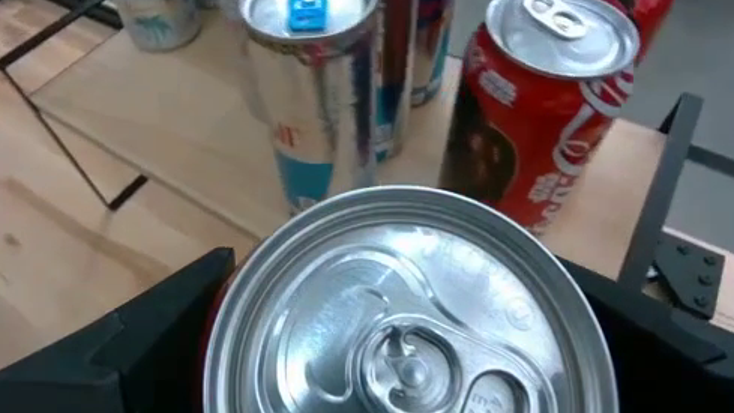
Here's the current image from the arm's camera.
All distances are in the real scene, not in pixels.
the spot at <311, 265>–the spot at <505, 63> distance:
5.6 inches
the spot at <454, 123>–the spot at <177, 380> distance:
7.2 inches
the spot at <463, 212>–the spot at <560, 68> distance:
4.9 inches
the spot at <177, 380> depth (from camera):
2.9 inches
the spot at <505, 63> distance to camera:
7.3 inches
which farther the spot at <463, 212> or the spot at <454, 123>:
the spot at <454, 123>
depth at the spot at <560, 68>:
6.9 inches
